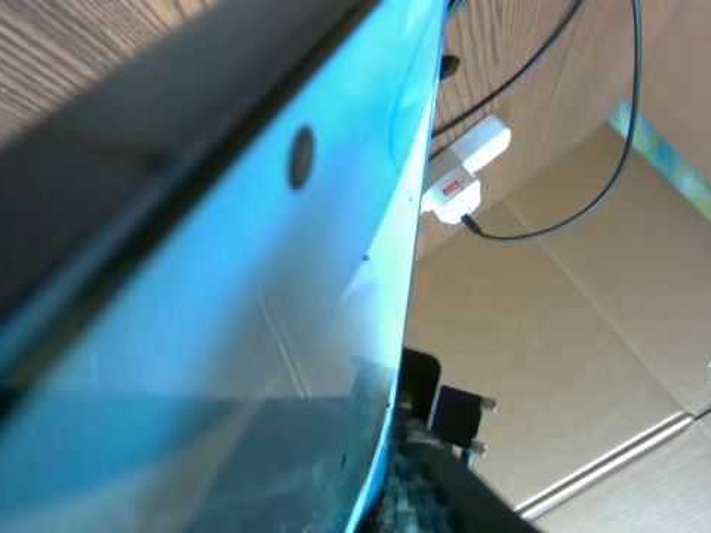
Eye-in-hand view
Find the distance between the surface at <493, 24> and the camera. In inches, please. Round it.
It's roughly 14 in from the lens.
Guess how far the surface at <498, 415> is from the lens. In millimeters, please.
Somewhere near 827 mm.
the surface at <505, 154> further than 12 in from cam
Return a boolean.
true
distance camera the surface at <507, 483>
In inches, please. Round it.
Roughly 32 in from the viewpoint.
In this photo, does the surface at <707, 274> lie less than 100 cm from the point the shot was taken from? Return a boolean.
true
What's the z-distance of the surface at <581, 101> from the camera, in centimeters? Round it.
Roughly 64 cm.
